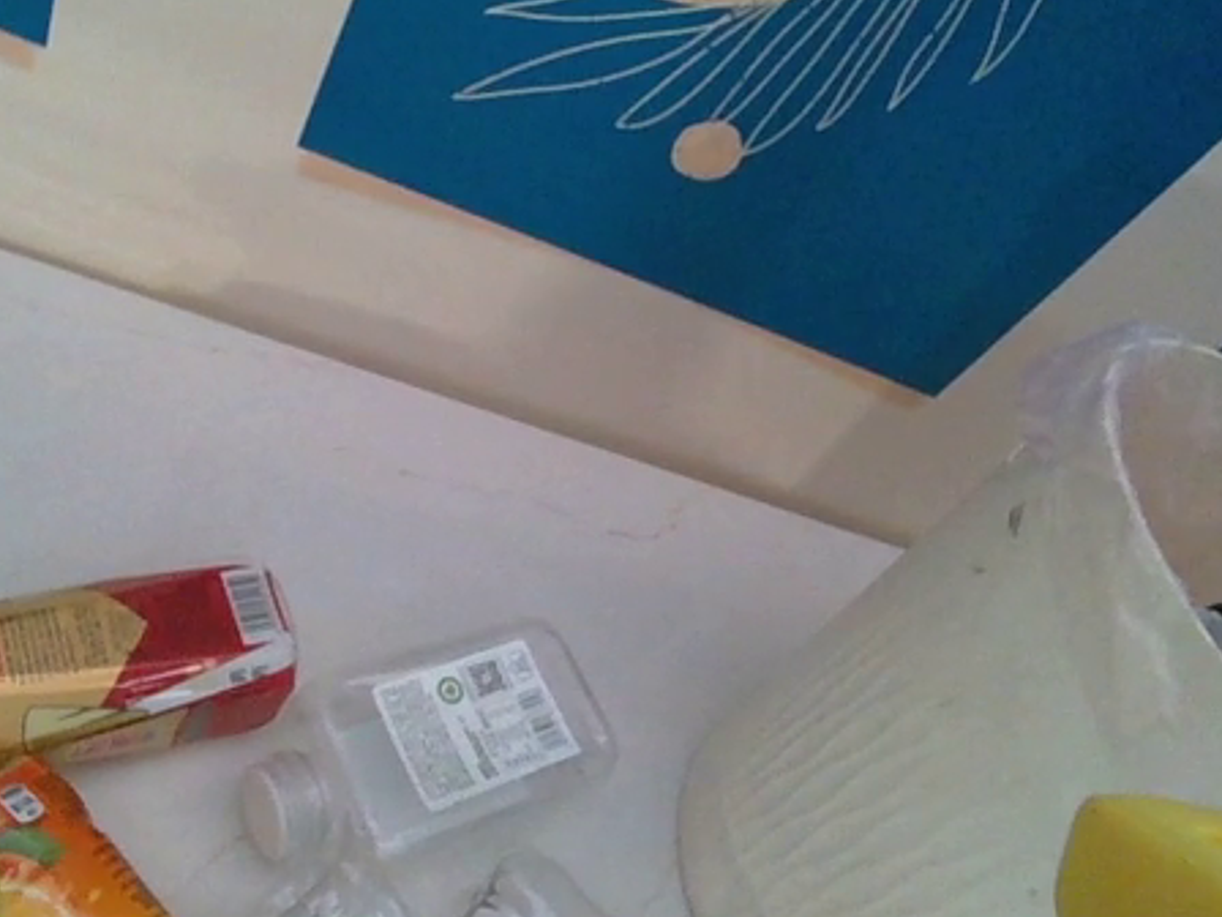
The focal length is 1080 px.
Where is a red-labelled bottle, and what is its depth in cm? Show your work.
Location: (99, 670)
Opposite edges: (18, 599), (47, 758)
Apparent size = √((47 − 18)² + (758 − 599)²) = 162 px
True size ≈ 6.0 cm
Depth = focal length × true size ÷ apparent size = 1080 × 6.0 ÷ 162 = 40.0 cm
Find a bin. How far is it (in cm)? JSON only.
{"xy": [917, 757], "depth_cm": 40.3}
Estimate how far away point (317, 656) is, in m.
0.518
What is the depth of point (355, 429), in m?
0.618
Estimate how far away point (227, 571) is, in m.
0.449
